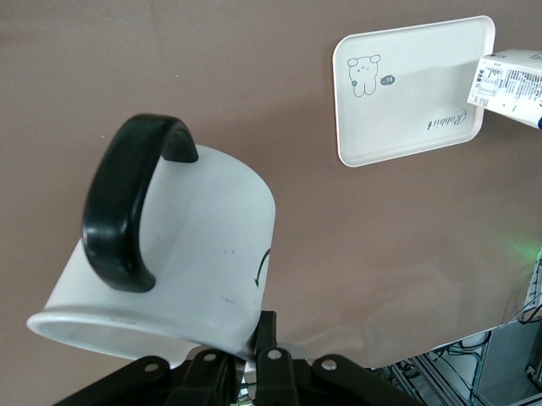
distance from camera to pixel (22, 90): 0.439 meters
front-most of pixel (31, 74), pixel (202, 362): pixel (202, 362)
pixel (22, 90) distance from pixel (31, 74): 0.026 meters
true distance pixel (202, 362) to pixel (364, 377): 0.055 meters
pixel (136, 287) depth (from camera): 0.106 meters
distance camera to pixel (108, 43): 0.443 meters
estimated depth of pixel (178, 124): 0.114 meters
